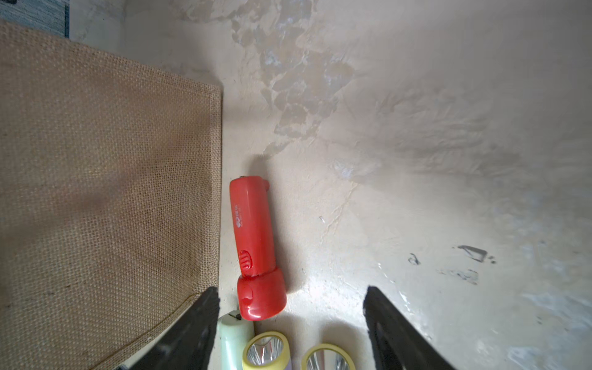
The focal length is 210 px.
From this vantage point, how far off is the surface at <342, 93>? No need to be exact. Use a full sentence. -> The surface at <342, 93> has a depth from the camera of 0.19 m.
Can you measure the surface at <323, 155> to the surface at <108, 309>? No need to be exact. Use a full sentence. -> The segment joining the surface at <323, 155> and the surface at <108, 309> has a length of 0.22 m.
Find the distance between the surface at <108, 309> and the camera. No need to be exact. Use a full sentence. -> The distance from the camera to the surface at <108, 309> comes out to 0.17 m.
